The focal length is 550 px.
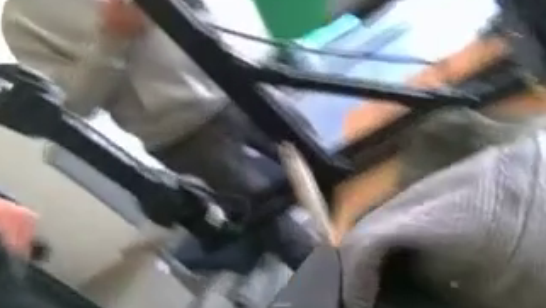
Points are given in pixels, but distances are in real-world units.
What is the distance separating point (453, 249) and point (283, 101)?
0.691m

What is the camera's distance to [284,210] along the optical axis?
0.922 meters

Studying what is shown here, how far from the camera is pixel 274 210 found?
36.37 inches

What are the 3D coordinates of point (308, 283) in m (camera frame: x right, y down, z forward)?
(0.006, 0.020, 0.084)

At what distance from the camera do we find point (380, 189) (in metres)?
0.753

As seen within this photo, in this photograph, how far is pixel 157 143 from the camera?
44.86 inches

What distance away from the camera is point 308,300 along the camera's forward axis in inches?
3.03

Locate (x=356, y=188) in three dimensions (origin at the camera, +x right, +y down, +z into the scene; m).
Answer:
(0.123, 0.050, 0.797)

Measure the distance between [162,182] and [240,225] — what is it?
0.544 ft

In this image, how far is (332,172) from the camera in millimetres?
821

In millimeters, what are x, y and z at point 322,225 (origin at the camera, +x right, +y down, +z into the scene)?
(71, 102, 774)

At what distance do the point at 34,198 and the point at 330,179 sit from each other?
9.297ft

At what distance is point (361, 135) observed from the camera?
0.845 m

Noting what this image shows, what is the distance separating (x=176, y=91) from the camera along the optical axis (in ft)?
3.635

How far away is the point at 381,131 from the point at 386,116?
0.027m

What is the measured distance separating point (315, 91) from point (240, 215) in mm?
326

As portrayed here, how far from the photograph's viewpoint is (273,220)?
93.9 cm

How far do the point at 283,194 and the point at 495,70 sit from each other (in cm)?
39.4
